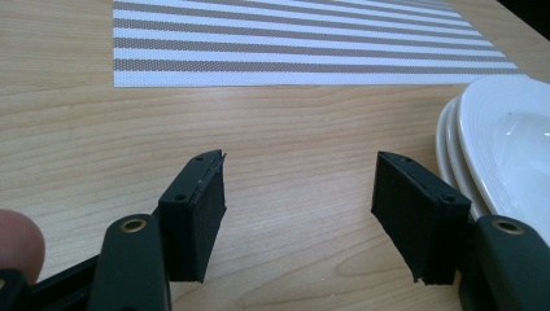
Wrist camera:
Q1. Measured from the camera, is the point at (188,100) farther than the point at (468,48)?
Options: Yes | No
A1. No

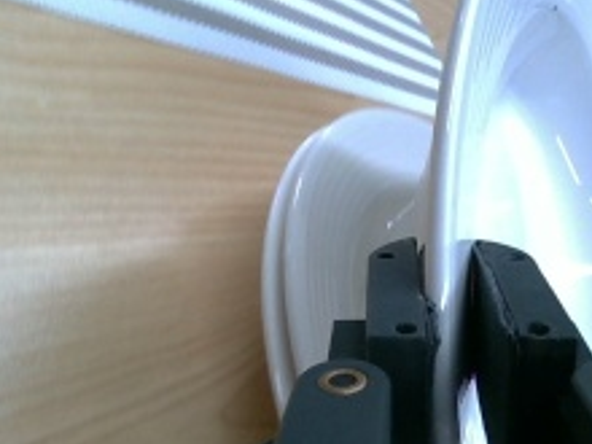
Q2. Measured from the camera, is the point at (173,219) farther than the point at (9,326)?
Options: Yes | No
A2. Yes

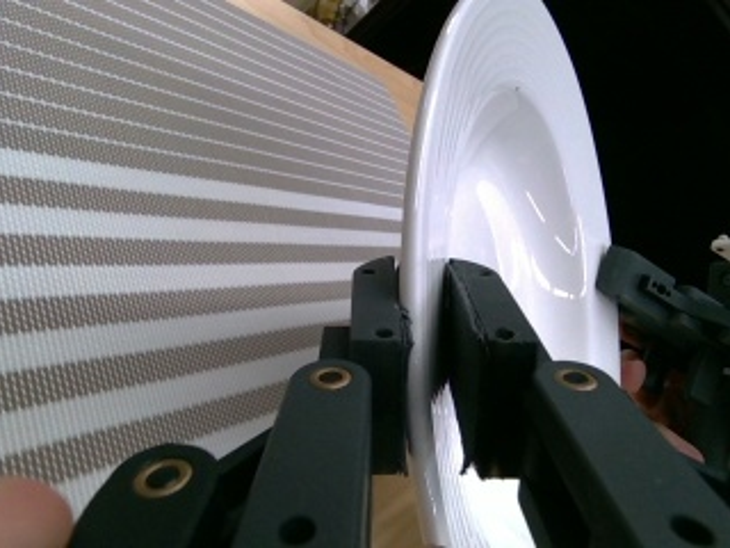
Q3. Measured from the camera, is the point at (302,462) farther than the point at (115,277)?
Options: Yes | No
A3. No

